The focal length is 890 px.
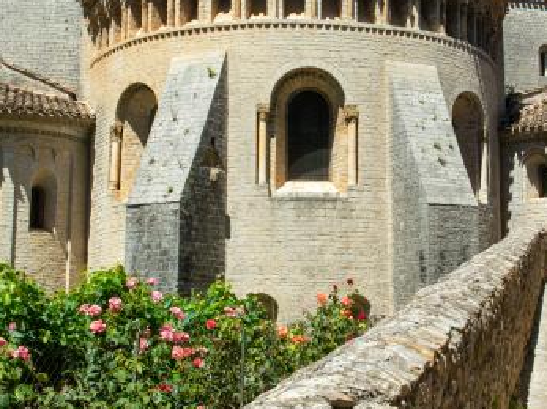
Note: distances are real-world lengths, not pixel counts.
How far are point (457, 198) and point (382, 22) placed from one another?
14.9 ft

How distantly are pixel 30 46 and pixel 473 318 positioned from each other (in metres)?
25.1

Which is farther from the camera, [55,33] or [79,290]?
[55,33]

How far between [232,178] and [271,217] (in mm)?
1196

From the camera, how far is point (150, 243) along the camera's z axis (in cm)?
1742

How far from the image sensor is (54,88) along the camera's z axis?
79.6ft

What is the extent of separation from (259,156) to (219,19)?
331 cm

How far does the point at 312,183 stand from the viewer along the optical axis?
1985 cm

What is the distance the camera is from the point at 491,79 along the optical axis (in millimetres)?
22754

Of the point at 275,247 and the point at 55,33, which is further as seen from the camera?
the point at 55,33

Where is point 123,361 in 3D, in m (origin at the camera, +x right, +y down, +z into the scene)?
(-1.42, 1.49, 8.70)

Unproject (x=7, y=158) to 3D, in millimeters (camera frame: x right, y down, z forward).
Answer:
(-6366, -1125, 21889)

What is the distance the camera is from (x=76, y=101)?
23.7 m

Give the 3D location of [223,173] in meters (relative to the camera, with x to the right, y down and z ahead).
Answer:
(-1.06, -0.65, 18.91)

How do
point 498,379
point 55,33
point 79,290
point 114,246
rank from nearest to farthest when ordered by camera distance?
point 498,379 < point 79,290 < point 114,246 < point 55,33

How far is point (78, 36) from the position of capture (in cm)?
2858

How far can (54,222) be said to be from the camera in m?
22.5

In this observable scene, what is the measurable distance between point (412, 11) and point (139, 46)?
6376mm

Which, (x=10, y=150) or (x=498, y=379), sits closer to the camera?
(x=498, y=379)

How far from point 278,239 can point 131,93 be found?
5564mm

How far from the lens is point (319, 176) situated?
20.1m

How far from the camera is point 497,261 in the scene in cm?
926

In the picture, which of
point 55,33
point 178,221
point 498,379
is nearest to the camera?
point 498,379
